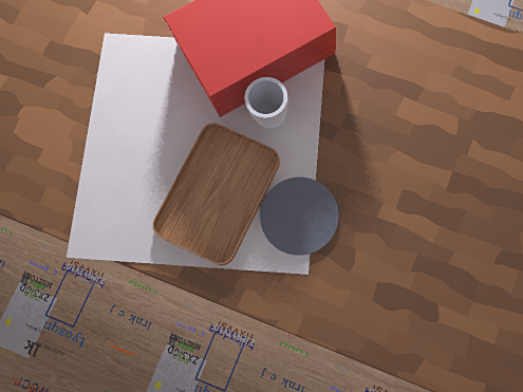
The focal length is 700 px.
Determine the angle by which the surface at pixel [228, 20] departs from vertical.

Approx. 90°

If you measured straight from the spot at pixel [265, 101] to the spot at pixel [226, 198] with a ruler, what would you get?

Approx. 14.1 cm

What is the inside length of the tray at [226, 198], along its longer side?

Approx. 16.4 cm

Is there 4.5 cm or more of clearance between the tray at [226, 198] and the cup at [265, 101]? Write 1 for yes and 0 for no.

0

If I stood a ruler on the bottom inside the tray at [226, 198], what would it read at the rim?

Approx. 1.2 cm

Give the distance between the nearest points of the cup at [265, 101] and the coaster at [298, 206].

Approx. 7.3 cm

